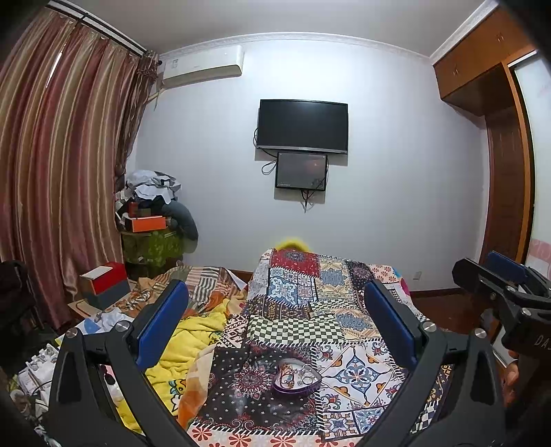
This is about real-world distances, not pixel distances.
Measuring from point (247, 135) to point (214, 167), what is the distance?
1.329 ft

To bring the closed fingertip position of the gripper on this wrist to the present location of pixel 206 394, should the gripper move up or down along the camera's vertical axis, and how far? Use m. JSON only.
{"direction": "down", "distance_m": 0.338}

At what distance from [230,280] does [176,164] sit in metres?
1.27

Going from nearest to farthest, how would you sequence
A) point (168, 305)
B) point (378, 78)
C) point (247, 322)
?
point (168, 305), point (247, 322), point (378, 78)

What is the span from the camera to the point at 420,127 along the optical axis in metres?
1.47

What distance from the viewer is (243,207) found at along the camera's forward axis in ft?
5.84

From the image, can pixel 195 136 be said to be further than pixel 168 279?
Yes

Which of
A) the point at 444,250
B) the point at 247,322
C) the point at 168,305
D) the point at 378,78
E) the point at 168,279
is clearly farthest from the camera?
the point at 444,250

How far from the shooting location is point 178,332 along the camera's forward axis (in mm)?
511

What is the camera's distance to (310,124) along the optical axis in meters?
1.55

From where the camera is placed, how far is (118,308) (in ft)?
2.16

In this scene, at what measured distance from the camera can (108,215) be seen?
136.7 centimetres

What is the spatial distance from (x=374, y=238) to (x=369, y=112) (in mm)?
1093

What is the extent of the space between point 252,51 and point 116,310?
2247 millimetres

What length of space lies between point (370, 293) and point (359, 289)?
879mm

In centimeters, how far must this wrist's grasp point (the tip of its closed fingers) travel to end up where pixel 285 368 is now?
36.9

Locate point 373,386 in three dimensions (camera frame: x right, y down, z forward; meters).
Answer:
(0.208, 0.356, 0.315)

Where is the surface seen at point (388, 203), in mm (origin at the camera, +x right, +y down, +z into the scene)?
(953, -160, 1623)

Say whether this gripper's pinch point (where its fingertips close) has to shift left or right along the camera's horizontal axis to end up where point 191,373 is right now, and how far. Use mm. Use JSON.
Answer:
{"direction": "left", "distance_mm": 198}

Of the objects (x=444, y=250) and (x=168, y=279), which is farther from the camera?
(x=444, y=250)

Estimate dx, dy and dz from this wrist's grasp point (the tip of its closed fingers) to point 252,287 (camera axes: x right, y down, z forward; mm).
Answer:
(-100, 246, 733)

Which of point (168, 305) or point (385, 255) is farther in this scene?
point (385, 255)

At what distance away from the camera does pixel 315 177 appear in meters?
1.60

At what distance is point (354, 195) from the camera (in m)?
1.65

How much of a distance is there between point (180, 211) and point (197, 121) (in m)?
0.86

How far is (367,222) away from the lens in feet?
5.50

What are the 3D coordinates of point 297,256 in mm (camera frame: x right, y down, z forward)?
(106, 173, 1039)
